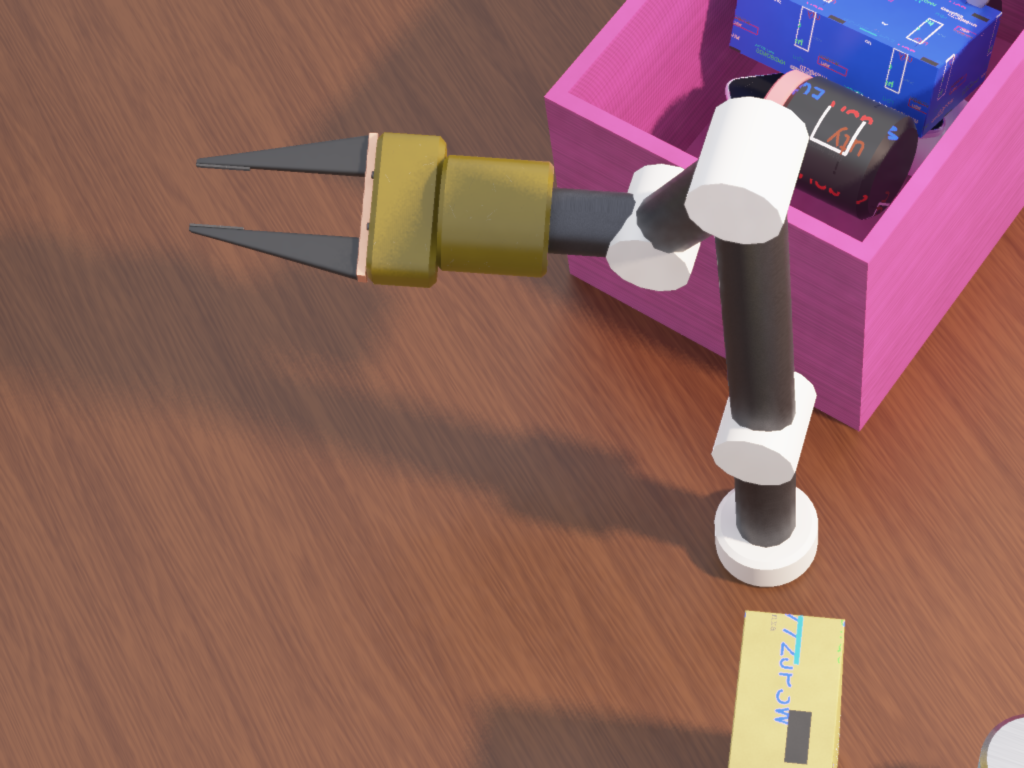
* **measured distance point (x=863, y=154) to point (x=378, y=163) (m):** 0.35
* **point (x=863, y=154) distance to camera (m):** 1.59
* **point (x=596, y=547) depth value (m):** 1.65
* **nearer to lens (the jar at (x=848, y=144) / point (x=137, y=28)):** jar at (x=848, y=144)
